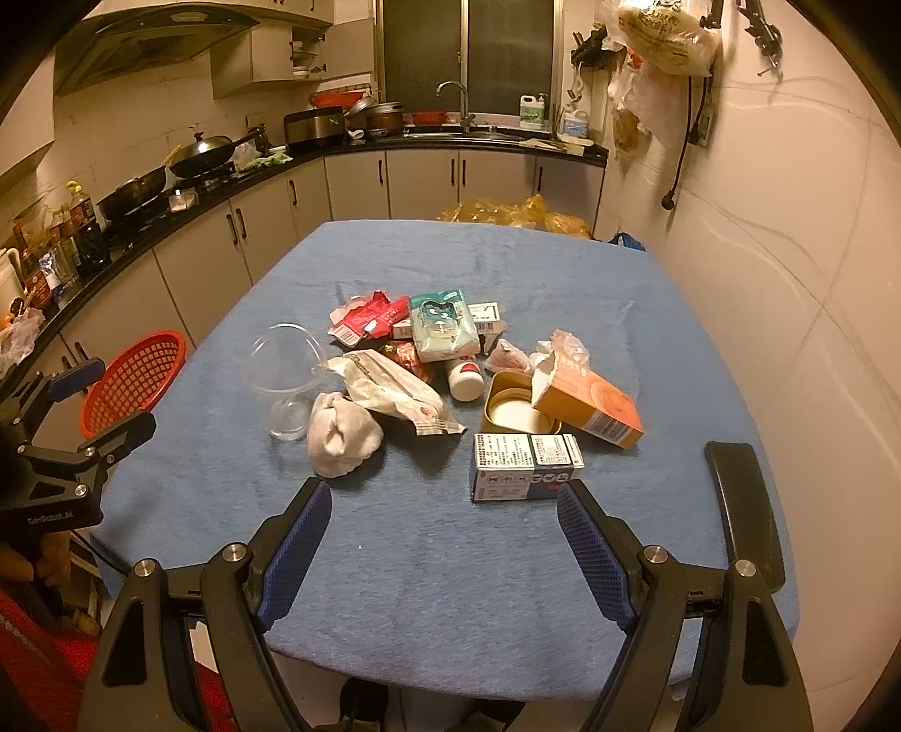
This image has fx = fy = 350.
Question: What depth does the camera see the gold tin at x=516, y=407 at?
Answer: Roughly 29.4cm.

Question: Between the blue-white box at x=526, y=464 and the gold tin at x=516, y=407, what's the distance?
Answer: Roughly 7.8cm.

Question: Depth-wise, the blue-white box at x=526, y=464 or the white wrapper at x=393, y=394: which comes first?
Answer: The blue-white box.

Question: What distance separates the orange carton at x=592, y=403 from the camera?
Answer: Roughly 25.3cm.

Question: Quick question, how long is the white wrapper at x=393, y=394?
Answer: Roughly 12.6cm.

